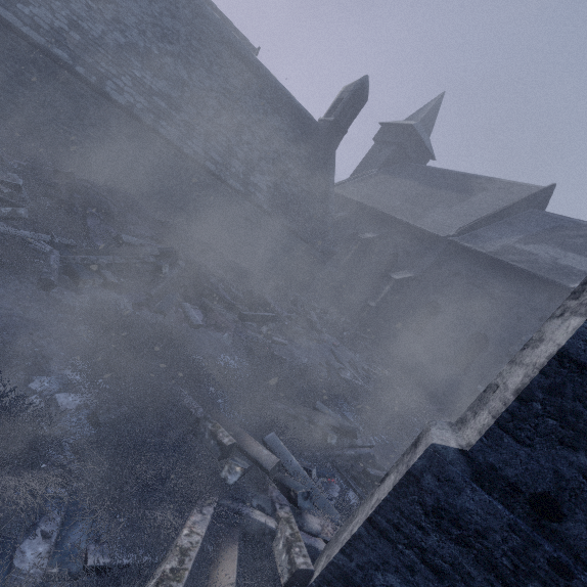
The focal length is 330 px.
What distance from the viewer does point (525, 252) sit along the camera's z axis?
50.2 ft

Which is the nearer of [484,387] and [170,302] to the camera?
[170,302]

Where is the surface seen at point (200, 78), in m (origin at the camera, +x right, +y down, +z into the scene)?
(-4.05, -9.41, 14.31)

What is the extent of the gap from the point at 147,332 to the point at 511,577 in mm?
4777

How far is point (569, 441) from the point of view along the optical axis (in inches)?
87.4

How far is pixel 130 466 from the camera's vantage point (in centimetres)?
292

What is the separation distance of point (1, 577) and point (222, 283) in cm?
774

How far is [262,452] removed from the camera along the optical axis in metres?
3.92

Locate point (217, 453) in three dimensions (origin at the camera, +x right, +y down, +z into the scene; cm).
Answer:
(-85, 177, 361)

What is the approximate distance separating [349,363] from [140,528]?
10.4 m

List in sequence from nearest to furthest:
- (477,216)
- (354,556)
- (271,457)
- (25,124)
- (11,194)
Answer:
(354,556) < (271,457) < (11,194) < (25,124) < (477,216)

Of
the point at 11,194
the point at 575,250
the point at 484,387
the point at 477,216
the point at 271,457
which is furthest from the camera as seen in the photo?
the point at 477,216

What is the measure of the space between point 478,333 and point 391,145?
20081 mm

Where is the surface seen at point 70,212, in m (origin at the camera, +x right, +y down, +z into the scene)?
(-4.92, -1.79, 7.17)

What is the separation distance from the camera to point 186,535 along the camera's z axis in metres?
2.64

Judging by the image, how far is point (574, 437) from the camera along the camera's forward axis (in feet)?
7.26

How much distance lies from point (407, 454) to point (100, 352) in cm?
368

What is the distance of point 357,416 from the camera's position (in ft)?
26.8

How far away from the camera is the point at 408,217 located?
66.0 ft

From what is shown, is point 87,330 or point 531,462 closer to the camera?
point 531,462

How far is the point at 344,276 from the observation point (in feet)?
69.9

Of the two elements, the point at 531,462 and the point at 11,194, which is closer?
the point at 531,462

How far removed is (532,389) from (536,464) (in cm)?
52
